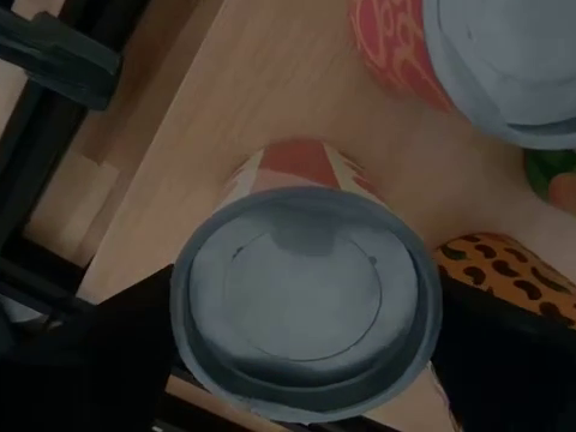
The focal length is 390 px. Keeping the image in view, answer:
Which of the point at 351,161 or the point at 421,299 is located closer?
the point at 421,299

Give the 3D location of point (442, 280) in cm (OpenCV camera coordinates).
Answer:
(3.8, 1.6, 9.6)

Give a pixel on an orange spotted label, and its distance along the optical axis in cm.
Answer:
(516, 282), 12.9 cm

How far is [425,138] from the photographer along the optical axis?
139 mm

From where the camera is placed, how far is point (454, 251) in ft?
0.50

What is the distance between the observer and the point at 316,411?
0.09m

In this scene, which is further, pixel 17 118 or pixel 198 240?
pixel 17 118

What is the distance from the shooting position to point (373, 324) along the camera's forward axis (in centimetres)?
9.3

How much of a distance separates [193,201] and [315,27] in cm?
7.1

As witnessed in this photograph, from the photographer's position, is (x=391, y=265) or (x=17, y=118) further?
(x=17, y=118)

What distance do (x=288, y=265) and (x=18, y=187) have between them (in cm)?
13.1

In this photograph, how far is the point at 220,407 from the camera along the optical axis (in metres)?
0.23

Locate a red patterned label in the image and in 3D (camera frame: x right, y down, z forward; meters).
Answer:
(396, 48), at (0.027, -0.042, 0.100)

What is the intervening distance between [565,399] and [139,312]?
73mm

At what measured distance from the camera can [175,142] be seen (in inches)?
5.16

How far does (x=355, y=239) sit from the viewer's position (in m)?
0.09

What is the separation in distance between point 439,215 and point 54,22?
0.16 meters

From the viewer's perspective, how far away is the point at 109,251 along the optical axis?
0.14 metres

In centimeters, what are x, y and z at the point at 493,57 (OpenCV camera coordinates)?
(4.3, -3.3, 8.2)
